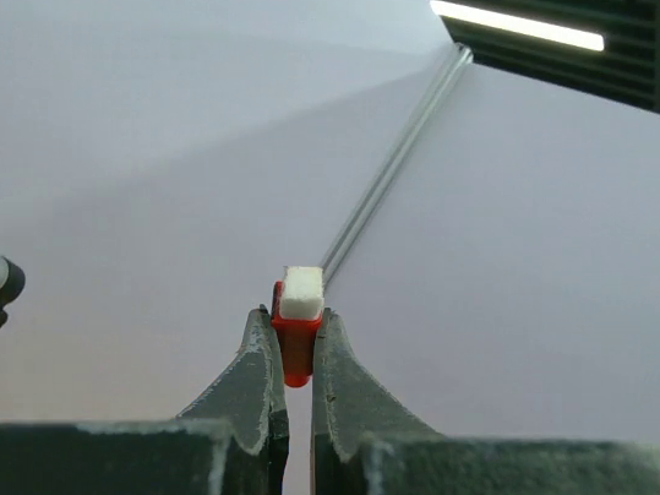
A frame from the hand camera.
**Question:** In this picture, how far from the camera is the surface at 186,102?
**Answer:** It's about 25.8 inches away.

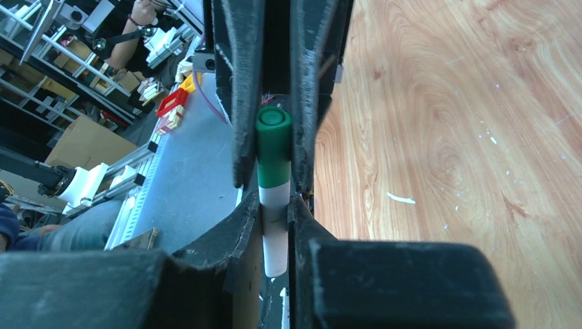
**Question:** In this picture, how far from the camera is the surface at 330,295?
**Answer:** It's about 1.2 inches away.

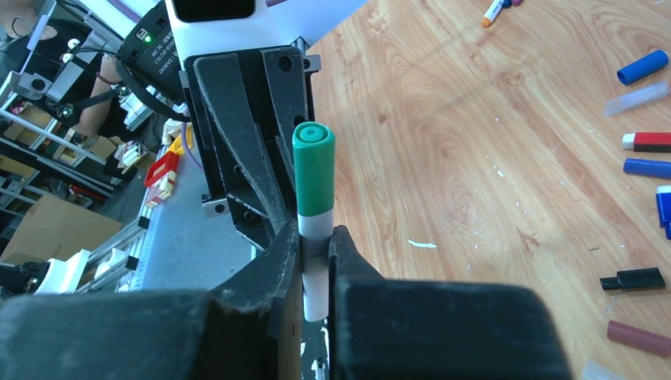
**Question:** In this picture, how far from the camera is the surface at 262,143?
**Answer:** It's about 6.6 inches away.

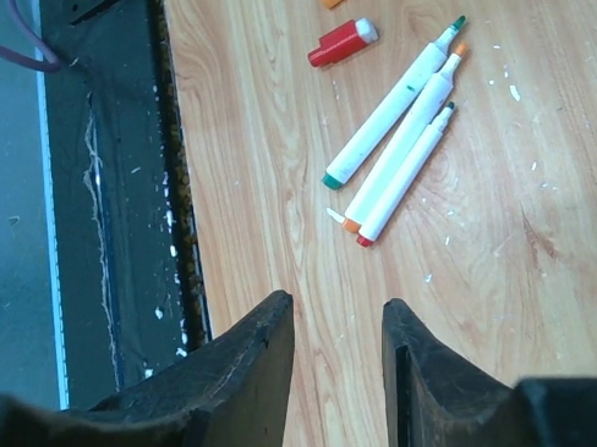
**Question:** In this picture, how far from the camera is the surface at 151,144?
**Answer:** It's about 15.1 inches away.

